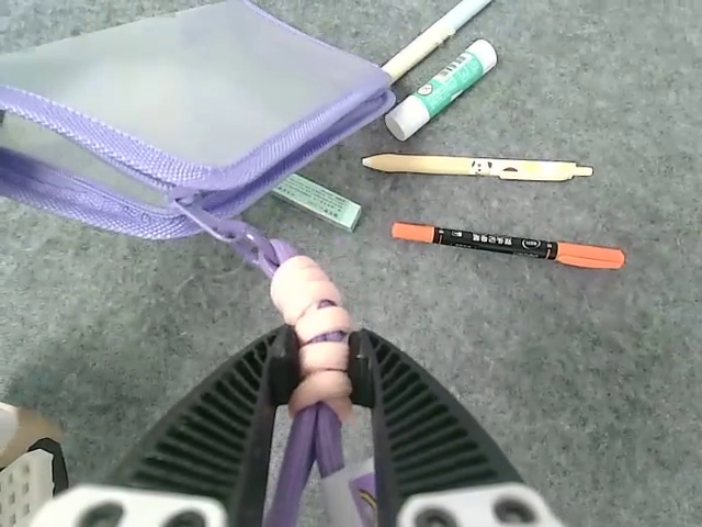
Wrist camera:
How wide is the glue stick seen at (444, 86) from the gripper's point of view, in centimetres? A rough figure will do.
2 cm.

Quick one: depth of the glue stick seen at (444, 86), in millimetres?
326 mm.

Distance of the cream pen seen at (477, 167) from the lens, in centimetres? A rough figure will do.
32 cm.

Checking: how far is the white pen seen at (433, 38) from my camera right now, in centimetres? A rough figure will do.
35 cm.

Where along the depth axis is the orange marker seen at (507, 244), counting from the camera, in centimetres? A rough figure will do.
31 cm.

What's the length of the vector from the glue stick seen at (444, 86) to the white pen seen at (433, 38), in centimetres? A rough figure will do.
5 cm.

